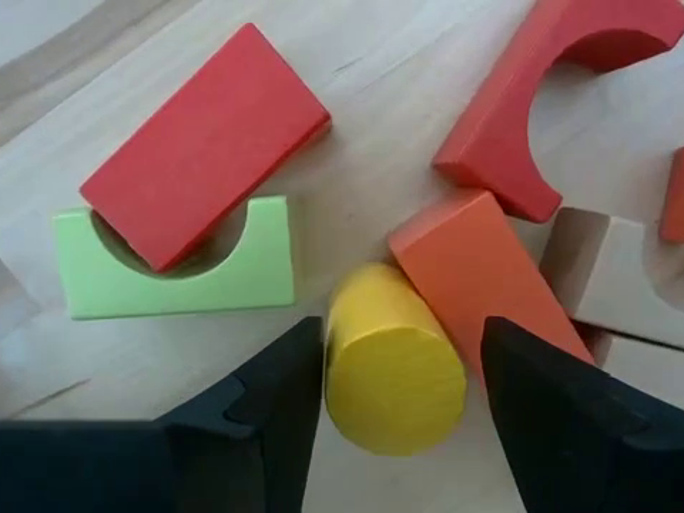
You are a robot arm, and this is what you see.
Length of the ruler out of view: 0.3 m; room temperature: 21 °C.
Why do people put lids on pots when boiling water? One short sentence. A lid keeps the heat in so the water boils faster.
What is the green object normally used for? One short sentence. It is a toy block used for building things in play.
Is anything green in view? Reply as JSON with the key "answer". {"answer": "yes"}
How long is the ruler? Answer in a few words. 0.3 m long
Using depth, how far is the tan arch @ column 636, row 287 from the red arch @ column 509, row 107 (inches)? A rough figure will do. 2 inches.
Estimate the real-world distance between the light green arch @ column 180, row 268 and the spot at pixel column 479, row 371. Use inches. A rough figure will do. 3 inches.
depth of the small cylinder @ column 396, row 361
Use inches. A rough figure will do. 4 inches.
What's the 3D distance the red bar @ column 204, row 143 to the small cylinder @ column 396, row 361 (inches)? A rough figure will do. 3 inches.
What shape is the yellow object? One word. Cylinder
